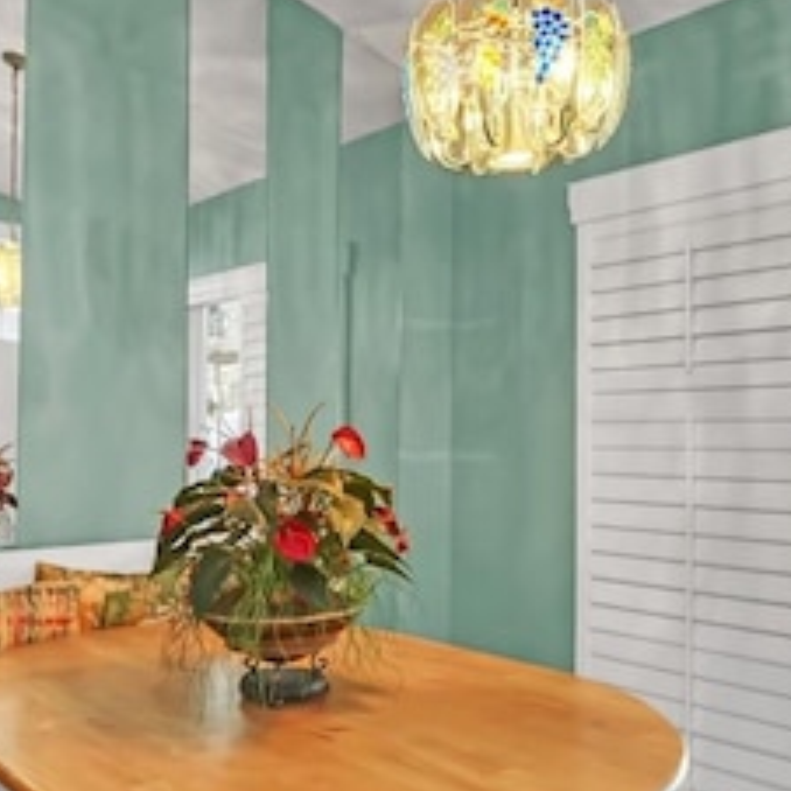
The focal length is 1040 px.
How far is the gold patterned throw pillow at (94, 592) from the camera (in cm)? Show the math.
Opposite edges: (33, 582), (154, 596)
Real size ≈ 29.3 cm
Size in pixels = √((154 - 33)² + (596 - 582)²) = 122 px
Depth = focal length · real size / size in pixels = 1040 · 29.3 / 122 = 249.8 cm
